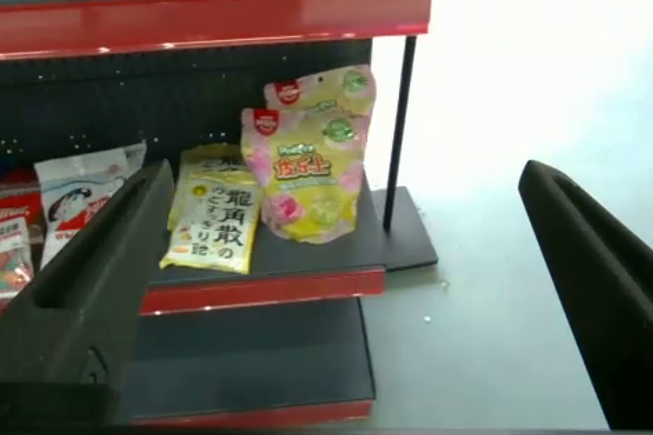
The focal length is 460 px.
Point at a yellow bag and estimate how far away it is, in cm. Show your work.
Location: (211, 213)
Endpoints: (181, 214), (256, 225)
Apparent size = √((256 − 181)² + (225 − 214)²) = 76 px
True size ≈ 11.8 cm
Depth = focal length × true size / apparent size = 460 × 11.8 / 76 = 71.4 cm
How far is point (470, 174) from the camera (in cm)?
144.3
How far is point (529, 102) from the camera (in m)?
1.645
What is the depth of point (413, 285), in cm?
120.5
